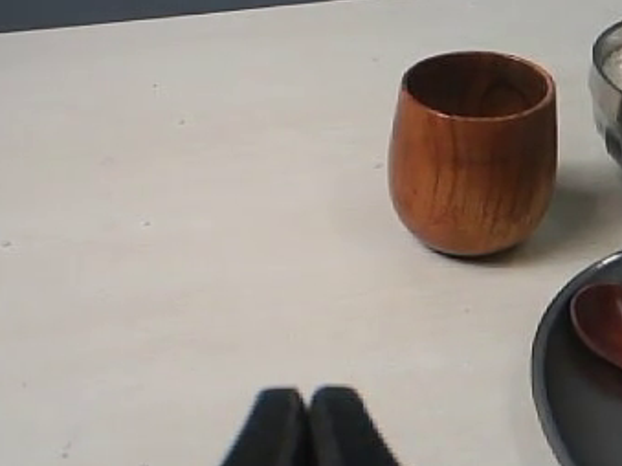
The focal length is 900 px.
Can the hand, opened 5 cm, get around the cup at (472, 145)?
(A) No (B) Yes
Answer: (A) No
